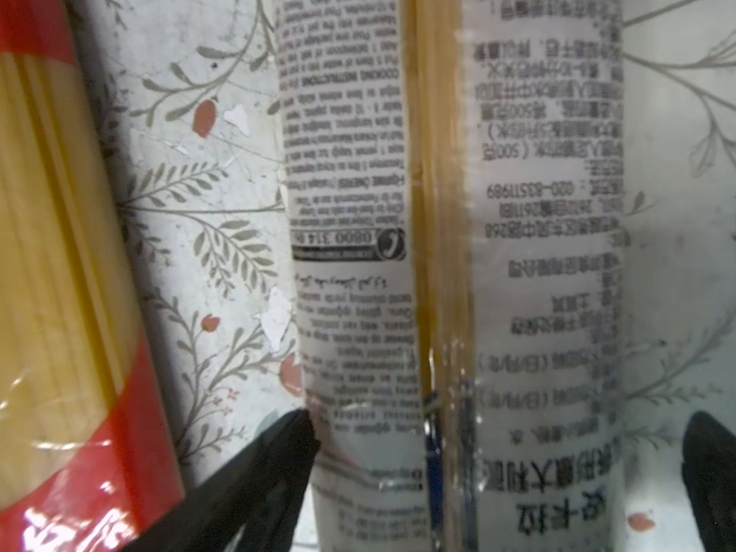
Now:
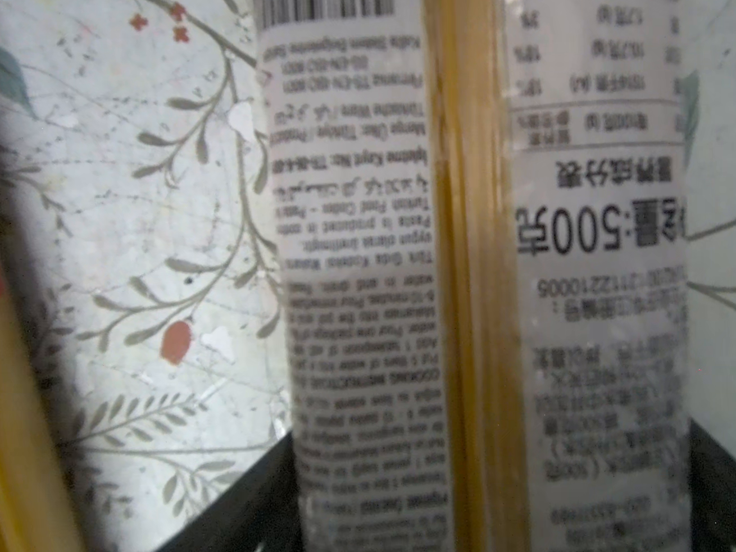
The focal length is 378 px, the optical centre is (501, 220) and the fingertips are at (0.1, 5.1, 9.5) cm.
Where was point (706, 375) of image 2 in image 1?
[656, 149]
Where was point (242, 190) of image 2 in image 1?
out of view
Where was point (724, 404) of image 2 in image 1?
[672, 177]
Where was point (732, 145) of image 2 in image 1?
out of view
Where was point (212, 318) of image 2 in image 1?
[232, 97]
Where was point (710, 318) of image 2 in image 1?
[661, 94]
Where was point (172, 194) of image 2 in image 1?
out of view
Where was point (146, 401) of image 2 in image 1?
[181, 168]
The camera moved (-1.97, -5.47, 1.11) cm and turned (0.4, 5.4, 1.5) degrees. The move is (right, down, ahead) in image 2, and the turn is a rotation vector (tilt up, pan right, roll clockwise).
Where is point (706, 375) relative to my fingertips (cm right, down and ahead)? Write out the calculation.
Match in image 1: (656, 149)
Lens distortion: small
Corrected for the turn = (656, 149) rotated by (-0.4, -5.4, -1.5) degrees = (614, 151)
Parallax in y = 151 − 375 = -224 px
Pixels from centre = 151 − 220 = -69 px
Depth = (focal length × move down − pixels from centre × move ahead) / parallax = (378 × (-5.47) − (-69) × 1.11) / (-224) = (-2067.66 − (-76.59)) / (-224) = -1991.07 / (-224) = 8.9 cm
Right of the camera ≈ 4.8 cm
Down from the camera ≈ 3.4 cm
Offset = (right, down, depth) − fingertips = (4.8, 3.4, 8.9) − (0.1, 5.1, 9.5) = (4.7, -1.7, -0.6) cm
Between the fingers? maybe
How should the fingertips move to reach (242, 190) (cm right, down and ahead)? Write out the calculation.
Match in image 1: out of view, so can't triangulate
Depth by eye ≈ 9.3 cm
Right of the camera = (x − centre x) × depth / focal length = (242 − 501) × 9.3 / 378 = -6.4 cm
Down from the camera = (y − centre y) × depth / focal length = (190 − 220) × 9.3 / 378 = -0.7 cm
Offset = (right, down, depth) − fingertips = (-6.4, -0.7, 9.3) − (0.1, 5.1, 9.5) = (-6.5, -5.8, -0.2) cm
Between the fingers? no
